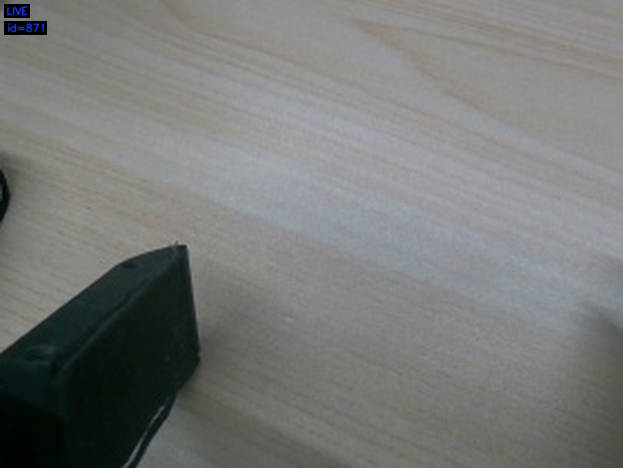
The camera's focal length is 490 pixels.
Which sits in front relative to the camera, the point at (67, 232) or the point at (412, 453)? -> Closer: the point at (412, 453)
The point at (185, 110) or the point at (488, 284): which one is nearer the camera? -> Going with the point at (488, 284).
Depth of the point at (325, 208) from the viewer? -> Roughly 11.5 cm from the viewpoint.
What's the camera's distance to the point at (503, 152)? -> It's about 11.7 cm away.
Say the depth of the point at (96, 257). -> It's about 11.6 cm away.
